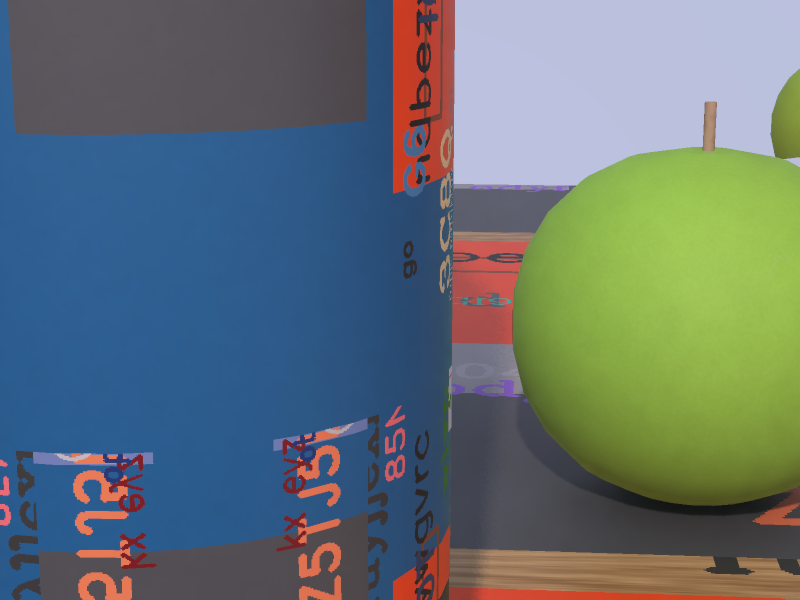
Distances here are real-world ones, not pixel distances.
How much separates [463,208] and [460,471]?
341 millimetres

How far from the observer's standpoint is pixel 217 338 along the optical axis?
0.161 metres

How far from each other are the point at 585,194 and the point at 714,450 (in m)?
0.059

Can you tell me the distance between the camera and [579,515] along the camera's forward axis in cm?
33.1

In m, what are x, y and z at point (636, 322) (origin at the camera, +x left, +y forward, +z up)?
(-0.046, 0.303, -0.004)

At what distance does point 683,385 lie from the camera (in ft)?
0.988

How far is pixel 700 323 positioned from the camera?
0.980 ft

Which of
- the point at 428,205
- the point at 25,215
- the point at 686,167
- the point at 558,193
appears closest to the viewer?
the point at 25,215

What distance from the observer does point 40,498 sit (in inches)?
6.44

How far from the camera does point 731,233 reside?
303mm

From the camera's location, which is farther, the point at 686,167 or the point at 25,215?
the point at 686,167

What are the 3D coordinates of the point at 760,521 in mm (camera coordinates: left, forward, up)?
(-75, 328, -46)

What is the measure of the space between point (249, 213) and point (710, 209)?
165mm

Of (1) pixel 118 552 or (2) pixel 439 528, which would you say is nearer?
(1) pixel 118 552

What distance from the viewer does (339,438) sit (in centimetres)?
17.1

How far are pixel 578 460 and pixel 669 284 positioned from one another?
0.051 m

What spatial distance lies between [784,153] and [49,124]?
570mm

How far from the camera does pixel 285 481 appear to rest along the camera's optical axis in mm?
168

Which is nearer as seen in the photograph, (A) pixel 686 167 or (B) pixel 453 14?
(B) pixel 453 14

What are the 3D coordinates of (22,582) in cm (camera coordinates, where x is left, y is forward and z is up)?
(4.0, 16.6, -3.0)

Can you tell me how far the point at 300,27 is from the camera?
0.158 meters

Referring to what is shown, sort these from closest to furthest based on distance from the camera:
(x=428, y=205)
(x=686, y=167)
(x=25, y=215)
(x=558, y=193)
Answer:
1. (x=25, y=215)
2. (x=428, y=205)
3. (x=686, y=167)
4. (x=558, y=193)
